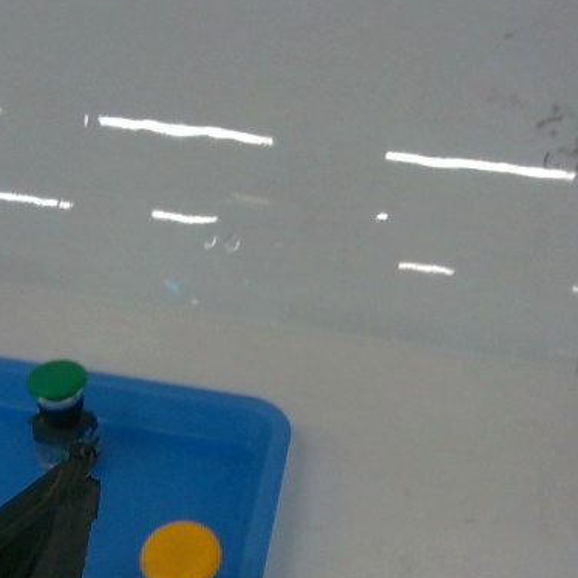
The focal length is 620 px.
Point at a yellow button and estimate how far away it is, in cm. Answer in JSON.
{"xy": [181, 554], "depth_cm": 29.6}
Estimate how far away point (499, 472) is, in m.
0.470
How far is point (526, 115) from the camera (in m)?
0.579
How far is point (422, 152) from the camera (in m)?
0.589
